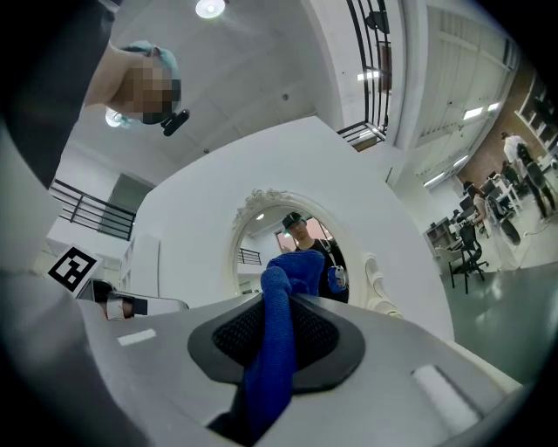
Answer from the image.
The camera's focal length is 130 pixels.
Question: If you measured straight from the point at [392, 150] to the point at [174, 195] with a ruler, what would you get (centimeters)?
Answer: 368.5 centimeters

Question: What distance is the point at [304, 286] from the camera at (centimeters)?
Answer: 8.6 centimeters

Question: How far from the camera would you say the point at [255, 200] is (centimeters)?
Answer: 57.3 centimeters

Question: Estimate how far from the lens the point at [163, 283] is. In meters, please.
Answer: 0.829 meters

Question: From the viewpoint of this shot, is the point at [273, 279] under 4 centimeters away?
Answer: No

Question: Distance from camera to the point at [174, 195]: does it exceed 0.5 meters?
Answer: Yes

